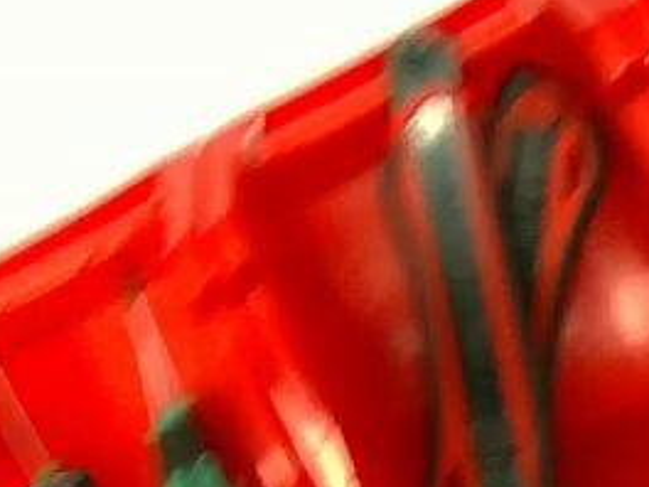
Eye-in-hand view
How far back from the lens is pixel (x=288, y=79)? 13.6 inches.
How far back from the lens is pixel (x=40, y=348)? 13.4 inches.
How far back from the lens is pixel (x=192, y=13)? 13.9 inches.
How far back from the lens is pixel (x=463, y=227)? 11.1 inches.
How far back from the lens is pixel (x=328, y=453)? 9.9 inches.
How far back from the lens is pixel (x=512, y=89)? 11.7 inches.
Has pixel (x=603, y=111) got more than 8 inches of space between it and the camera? Yes.
